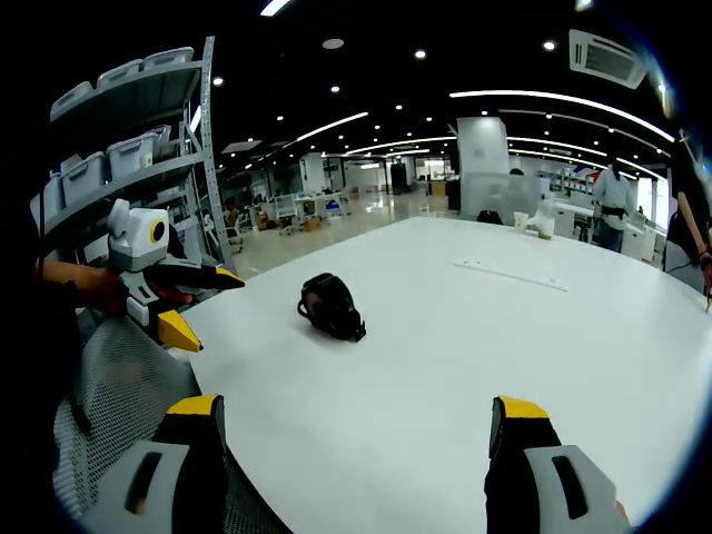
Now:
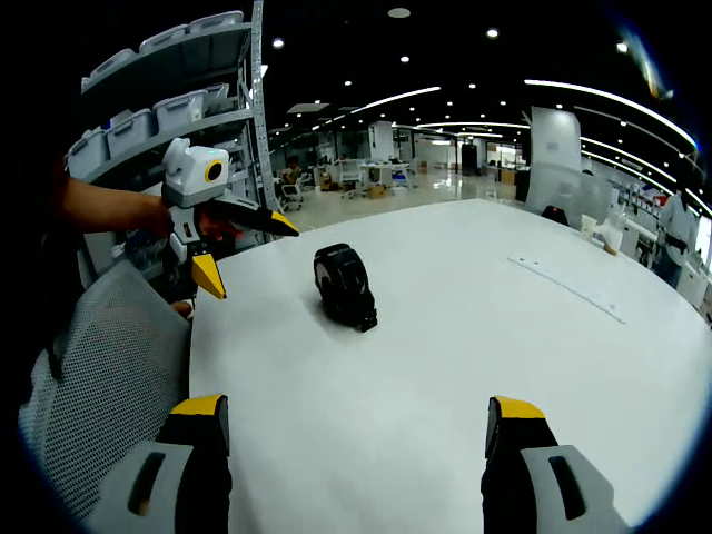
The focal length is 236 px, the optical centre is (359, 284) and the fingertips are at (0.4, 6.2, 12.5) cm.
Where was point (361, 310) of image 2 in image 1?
[351, 325]
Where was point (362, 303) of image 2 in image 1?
[351, 319]
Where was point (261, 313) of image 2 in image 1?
[258, 343]
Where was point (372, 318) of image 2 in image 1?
[362, 329]
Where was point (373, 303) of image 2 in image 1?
[359, 317]
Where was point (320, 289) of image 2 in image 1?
[309, 314]
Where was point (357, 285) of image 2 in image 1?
[347, 304]
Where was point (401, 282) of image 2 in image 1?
[372, 299]
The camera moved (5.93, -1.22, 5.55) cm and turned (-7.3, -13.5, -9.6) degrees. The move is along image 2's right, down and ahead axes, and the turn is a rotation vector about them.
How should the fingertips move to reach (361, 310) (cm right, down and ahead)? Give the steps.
In image 1: (351, 325)
Lens distortion: small
Corrected for the turn = (351, 325) rotated by (7.3, 13.5, 9.6) degrees = (402, 298)
Shift in x = 402 - 361 = 41 px
Pixels from centre = 402 - 359 = 43 px
Depth = (focal length * move right - pixels from centre * move ahead) / shift = (236 * 5.93 - 43 * 5.55) / 41 = (1399.48 - 238.65) / 41 = 1160.83 / 41 = 28.3 cm
Right of the camera = (x - centre x) * depth / focal length = (361 - 359) * 28.3 / 236 = 0.2 cm
Down from the camera = (y - centre y) * depth / focal length = (310 - 284) * 28.3 / 236 = 3.1 cm
Offset = (right, down, depth) - fingertips = (0.2, 3.1, 28.3) - (0.4, 6.2, 12.5) = (-0.2, -3.1, 15.8) cm
Would the fingertips close on that exact spot? no
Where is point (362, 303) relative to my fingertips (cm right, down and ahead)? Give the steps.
In image 1: (351, 319)
Lens distortion: small
Corrected for the turn = (351, 319) rotated by (7.3, 13.5, 9.6) degrees = (404, 292)
Shift in x = 404 - 362 = 42 px
Pixels from centre = 404 - 359 = 45 px
Depth = (focal length * move right - pixels from centre * move ahead) / shift = (236 * 5.93 - 45 * 5.55) / 42 = (1399.48 - 249.75) / 42 = 1149.73 / 42 = 27.4 cm
Right of the camera = (x - centre x) * depth / focal length = (362 - 359) * 27.4 / 236 = 0.3 cm
Down from the camera = (y - centre y) * depth / focal length = (303 - 284) * 27.4 / 236 = 2.2 cm
Offset = (right, down, depth) - fingertips = (0.3, 2.2, 27.4) - (0.4, 6.2, 12.5) = (-0.1, -4.0, 14.9) cm
Would the fingertips close on that exact spot? no
